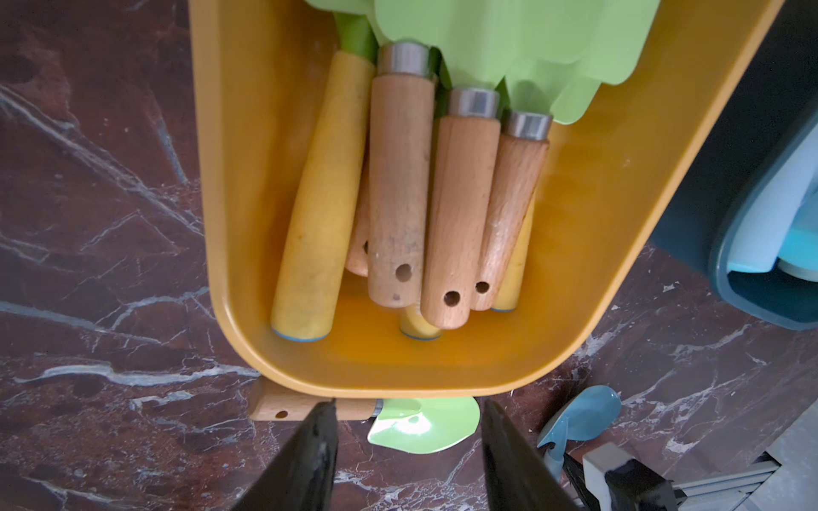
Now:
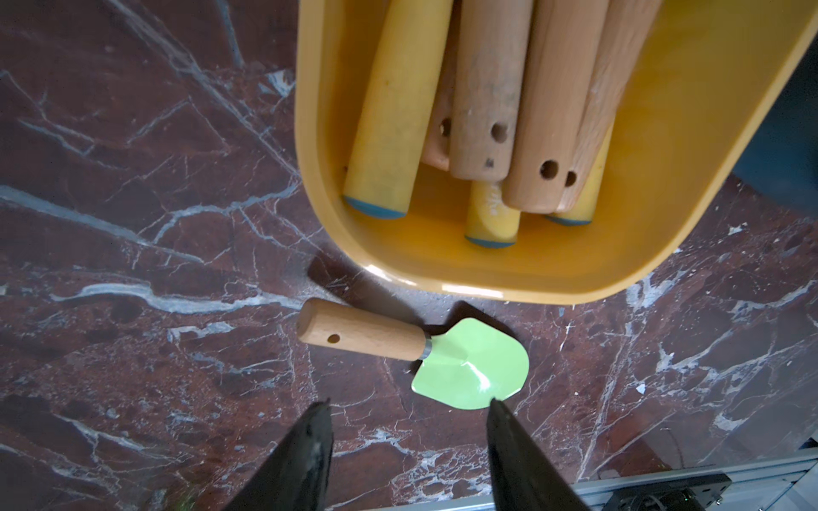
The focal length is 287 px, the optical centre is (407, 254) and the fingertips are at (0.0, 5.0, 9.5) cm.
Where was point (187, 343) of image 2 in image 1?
[149, 410]
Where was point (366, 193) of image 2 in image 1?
[286, 327]
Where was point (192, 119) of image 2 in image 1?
[141, 227]
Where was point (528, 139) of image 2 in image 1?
[433, 272]
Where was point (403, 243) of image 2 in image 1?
[332, 351]
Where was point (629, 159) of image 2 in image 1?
[546, 256]
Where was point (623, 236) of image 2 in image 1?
[546, 322]
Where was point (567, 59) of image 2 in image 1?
[460, 215]
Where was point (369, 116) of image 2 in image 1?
[288, 260]
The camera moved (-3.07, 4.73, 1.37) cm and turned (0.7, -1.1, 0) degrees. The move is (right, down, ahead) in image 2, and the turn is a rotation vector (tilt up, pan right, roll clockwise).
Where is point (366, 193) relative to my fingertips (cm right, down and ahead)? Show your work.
Same point in image 1: (286, 327)
Lens distortion: small
With the camera's turn undone = (286, 327) rotated by (-0.7, 1.1, 0) degrees = (292, 330)
Parallax in y = 330 - 193 = 137 px
Pixels from centre = 330 - 254 = 76 px
Depth = (focal length * move down - pixels from centre * move ahead) / parallax = (287 * 4.73 - 76 * 1.37) / 137 = (1357.51 - 104.12) / 137 = 1253.39 / 137 = 9.1 cm
Right of the camera: about -1.3 cm
Down from the camera: about -1.8 cm
From the fingertips = (right, down, depth) - fingertips = (-1.3, -1.8, 9.1) - (0.0, 5.0, 9.5) = (-1.3, -6.8, -0.4) cm
Between the fingers? no
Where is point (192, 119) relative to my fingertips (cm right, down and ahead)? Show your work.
Same point in image 1: (141, 227)
Lens distortion: small
With the camera's turn undone = (141, 227) rotated by (-0.7, 1.1, 0) degrees = (151, 231)
Parallax in y = 231 - 119 = 112 px
Pixels from centre = 231 - 254 = -23 px
Depth = (focal length * move down - pixels from centre * move ahead) / parallax = (287 * 4.73 - (-23) * 1.37) / 112 = (1357.51 - (-31.51)) / 112 = 1389.02 / 112 = 12.4 cm
Right of the camera: about -9.3 cm
Down from the camera: about -5.5 cm
From the fingertips = (right, down, depth) - fingertips = (-9.3, -5.5, 12.4) - (0.0, 5.0, 9.5) = (-9.3, -10.5, 2.9) cm
Between the fingers? no
